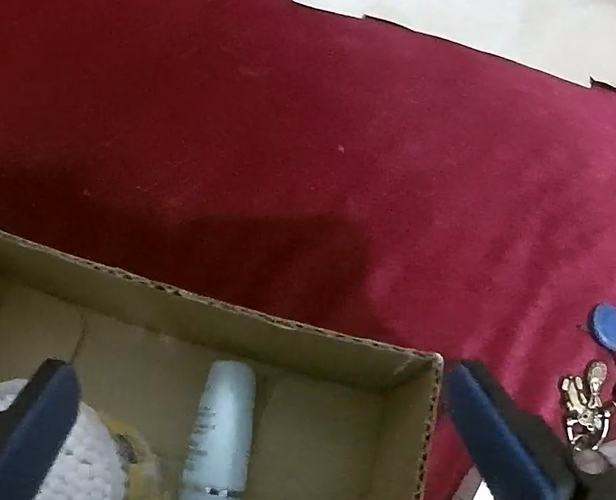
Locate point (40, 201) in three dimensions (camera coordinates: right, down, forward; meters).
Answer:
(-0.154, -0.027, 0.237)

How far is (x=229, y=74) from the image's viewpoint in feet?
0.938

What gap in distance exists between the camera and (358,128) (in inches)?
10.73

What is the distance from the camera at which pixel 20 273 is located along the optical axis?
7.69 inches

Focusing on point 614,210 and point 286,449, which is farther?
point 614,210

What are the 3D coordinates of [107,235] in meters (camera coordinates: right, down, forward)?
(-0.106, -0.007, 0.232)

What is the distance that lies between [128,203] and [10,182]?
3.28 inches

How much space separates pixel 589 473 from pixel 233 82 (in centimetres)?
27.9

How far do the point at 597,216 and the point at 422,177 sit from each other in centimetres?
12.3

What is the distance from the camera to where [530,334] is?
0.744 feet

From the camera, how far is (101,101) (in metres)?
0.271

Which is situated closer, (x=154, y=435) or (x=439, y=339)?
(x=154, y=435)

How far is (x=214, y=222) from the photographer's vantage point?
9.48 inches

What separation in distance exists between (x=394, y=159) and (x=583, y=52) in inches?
8.44

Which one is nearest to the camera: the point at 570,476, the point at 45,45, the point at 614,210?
the point at 570,476

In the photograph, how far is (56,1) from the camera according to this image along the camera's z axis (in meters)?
0.323

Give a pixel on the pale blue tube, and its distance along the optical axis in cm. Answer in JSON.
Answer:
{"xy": [218, 464], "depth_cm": 16.8}

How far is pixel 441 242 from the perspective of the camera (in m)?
0.245
